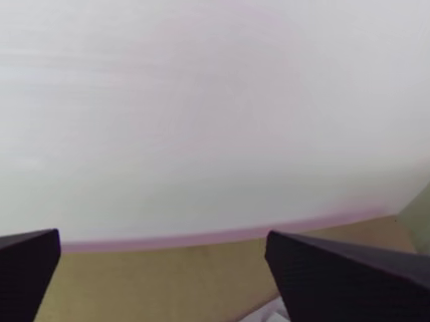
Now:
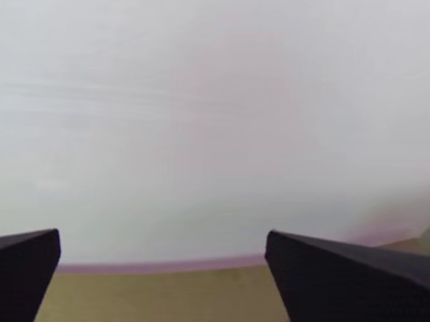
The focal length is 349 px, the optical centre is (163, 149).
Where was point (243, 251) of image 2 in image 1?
[213, 227]
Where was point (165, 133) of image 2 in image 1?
[121, 98]
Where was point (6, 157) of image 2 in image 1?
out of view
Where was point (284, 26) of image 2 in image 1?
out of view
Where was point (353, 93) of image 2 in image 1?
[330, 59]
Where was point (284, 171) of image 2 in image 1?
[255, 141]
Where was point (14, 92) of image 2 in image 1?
out of view
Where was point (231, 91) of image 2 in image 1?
[194, 51]
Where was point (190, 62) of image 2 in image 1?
[146, 17]
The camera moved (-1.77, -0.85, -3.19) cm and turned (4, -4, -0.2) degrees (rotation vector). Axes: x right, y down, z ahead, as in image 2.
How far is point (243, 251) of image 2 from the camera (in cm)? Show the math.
In image 1: (213, 227)
Lens distortion: too large to triangulate
Depth by eye ≈ 55.6 cm
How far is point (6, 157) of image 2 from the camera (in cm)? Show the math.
In image 1: out of view, so can't triangulate
Depth by eye ≈ 31.8 cm
